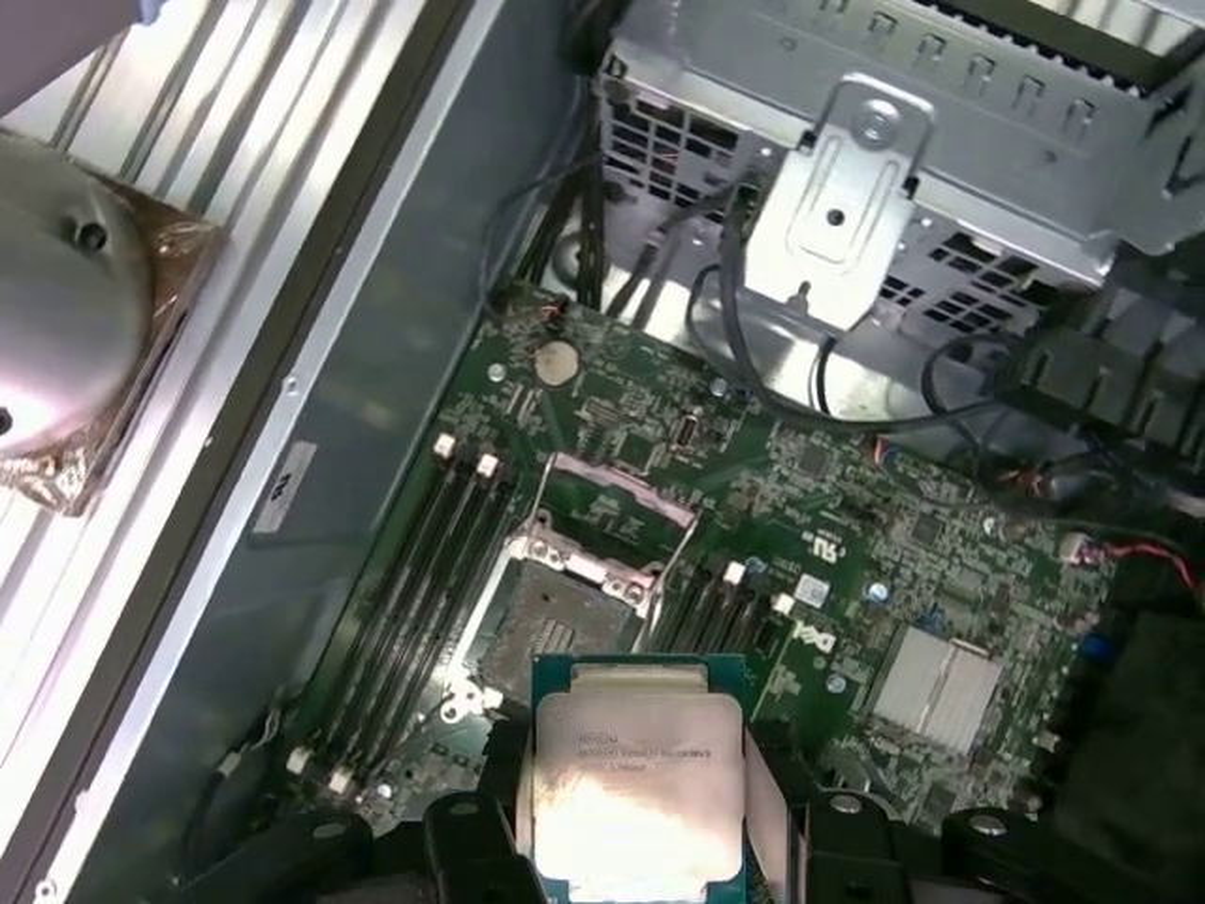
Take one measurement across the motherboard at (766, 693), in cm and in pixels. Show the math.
True size ≈ 30.9 cm
Edge pixels: (384, 524), (1033, 811)
Apparent size = √((1033 − 384)² + (811 − 524)²) = 710 px
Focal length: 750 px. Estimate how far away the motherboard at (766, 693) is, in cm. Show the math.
Distance = focal length × true size ÷ apparent size = 750 × 30.9 ÷ 710 = 32.6 cm
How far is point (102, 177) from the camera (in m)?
0.361
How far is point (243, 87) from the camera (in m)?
0.375
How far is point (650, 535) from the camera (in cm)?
33.3
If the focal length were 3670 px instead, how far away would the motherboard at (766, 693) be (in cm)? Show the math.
Distance = focal length × true size ÷ apparent size = 3670 × 30.9 ÷ 710 = 159.7 cm
